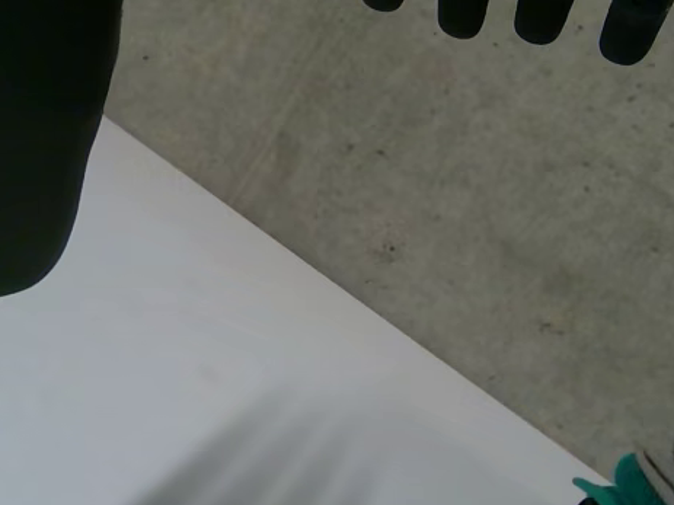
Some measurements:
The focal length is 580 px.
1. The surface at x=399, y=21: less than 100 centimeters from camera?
Yes
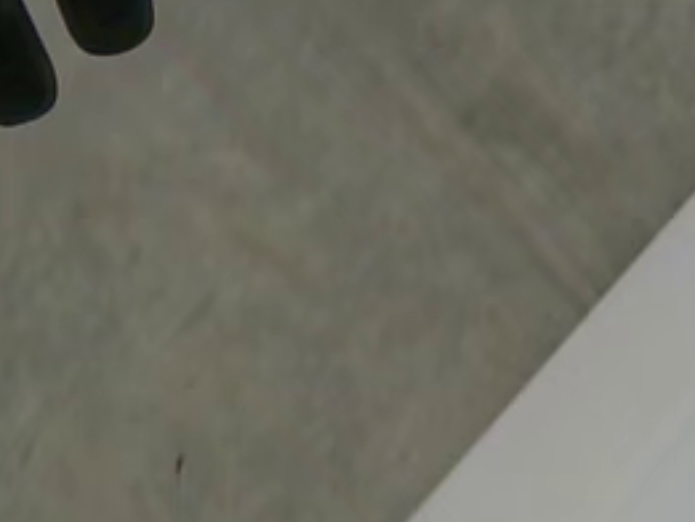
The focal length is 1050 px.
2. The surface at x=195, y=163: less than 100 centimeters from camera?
Yes
